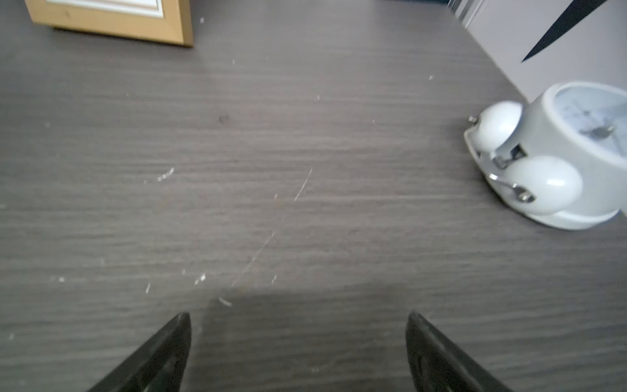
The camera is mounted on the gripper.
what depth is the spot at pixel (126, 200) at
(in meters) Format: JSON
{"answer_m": 0.133}
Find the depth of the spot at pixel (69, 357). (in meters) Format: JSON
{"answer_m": 0.095}
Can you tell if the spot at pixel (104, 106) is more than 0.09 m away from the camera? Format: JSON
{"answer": true}
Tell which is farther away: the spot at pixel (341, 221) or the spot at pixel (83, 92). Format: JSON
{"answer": "spot at pixel (83, 92)"}
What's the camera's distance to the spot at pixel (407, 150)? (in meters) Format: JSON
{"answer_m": 0.173}
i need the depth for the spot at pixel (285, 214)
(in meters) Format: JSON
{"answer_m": 0.137}
